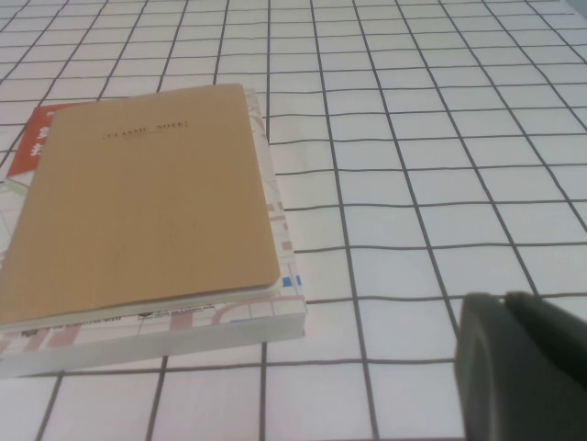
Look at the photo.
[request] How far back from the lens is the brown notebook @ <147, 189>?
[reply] That's 0.328 m.
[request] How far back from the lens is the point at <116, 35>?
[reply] That's 0.583 m.
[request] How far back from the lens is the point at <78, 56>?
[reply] That's 0.547 m.
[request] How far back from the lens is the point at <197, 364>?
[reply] That's 0.268 m.
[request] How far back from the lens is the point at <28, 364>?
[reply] That's 0.262 m.
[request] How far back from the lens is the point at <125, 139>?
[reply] That's 0.373 m.
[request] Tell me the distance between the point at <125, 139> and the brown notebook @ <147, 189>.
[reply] 0.063 m
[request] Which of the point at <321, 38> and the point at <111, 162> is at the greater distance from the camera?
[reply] I think the point at <321, 38>.
